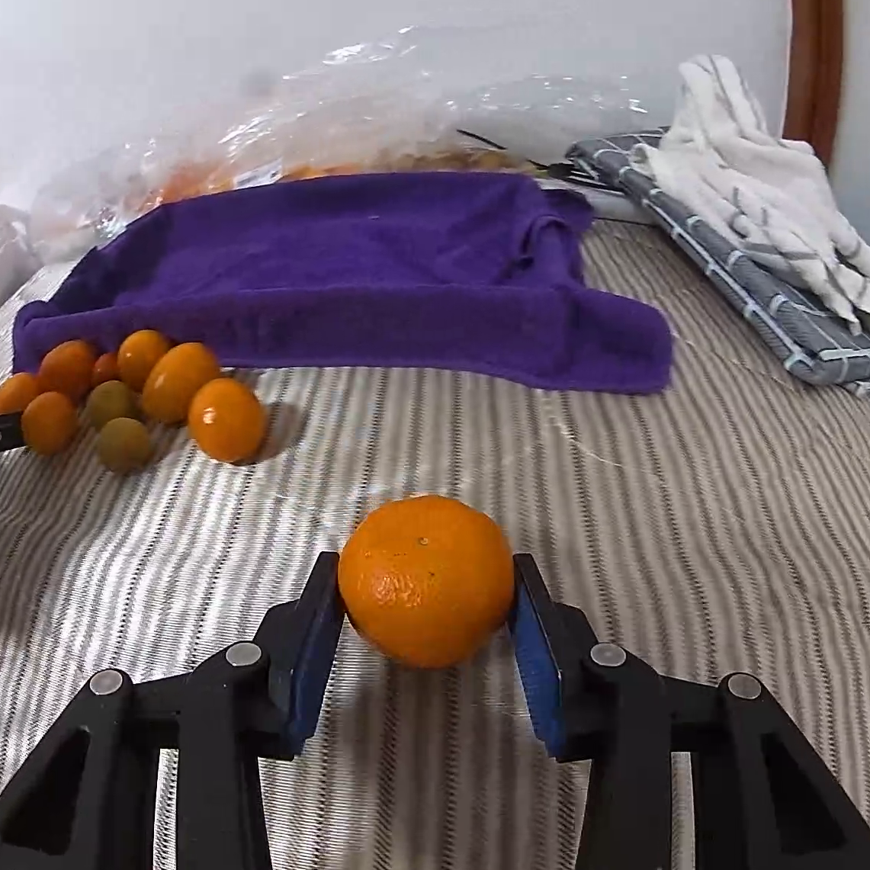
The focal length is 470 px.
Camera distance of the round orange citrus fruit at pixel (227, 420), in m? Roughly 0.166 m.
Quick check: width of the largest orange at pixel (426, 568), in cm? Roughly 4.0 cm.
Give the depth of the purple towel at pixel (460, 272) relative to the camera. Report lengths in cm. Roughly 26.0 cm.
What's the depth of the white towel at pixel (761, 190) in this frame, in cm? Roughly 21.7 cm.
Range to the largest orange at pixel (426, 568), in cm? Roughly 9.9 cm.
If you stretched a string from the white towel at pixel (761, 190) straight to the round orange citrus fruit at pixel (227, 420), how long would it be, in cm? Roughly 34.1 cm.
